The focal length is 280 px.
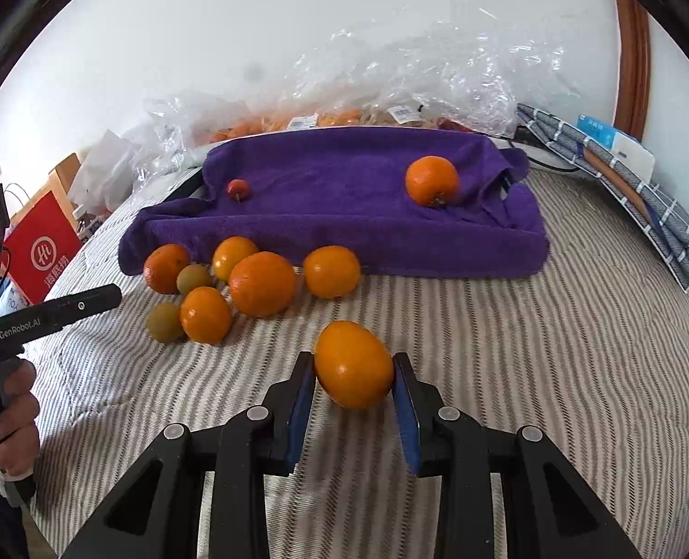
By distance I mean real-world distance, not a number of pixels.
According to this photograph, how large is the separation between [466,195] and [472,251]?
0.094 meters

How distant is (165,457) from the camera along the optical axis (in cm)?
5.0

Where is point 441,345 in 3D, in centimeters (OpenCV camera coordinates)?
(5.1, 3.5, 14.0)

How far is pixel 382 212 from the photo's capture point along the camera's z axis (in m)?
0.221

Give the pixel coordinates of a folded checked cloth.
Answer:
(645,197)

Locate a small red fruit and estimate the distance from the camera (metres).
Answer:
[237, 188], 0.259 metres

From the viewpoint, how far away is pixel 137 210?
0.334 metres

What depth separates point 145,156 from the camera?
1.071 feet

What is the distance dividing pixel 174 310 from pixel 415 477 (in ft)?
0.534

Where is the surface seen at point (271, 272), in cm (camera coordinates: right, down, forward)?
(-4.0, -0.4, 15.0)

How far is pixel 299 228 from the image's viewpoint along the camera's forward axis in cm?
17.2

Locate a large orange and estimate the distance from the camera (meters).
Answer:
(262, 284), 0.147 meters

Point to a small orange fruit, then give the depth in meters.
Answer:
(353, 365), 0.101 meters

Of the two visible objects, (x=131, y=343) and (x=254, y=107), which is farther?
(x=254, y=107)

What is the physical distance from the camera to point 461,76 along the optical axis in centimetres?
30.0

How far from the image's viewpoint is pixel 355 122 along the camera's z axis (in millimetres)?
371

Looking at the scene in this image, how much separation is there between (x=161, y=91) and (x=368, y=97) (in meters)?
0.480

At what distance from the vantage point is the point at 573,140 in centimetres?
22.5

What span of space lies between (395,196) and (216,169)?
0.217m

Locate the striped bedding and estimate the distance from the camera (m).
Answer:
(508,343), 0.134 m

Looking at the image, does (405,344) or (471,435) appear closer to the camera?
(471,435)

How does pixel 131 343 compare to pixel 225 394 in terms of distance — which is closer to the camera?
pixel 225 394

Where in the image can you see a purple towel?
[339,216]
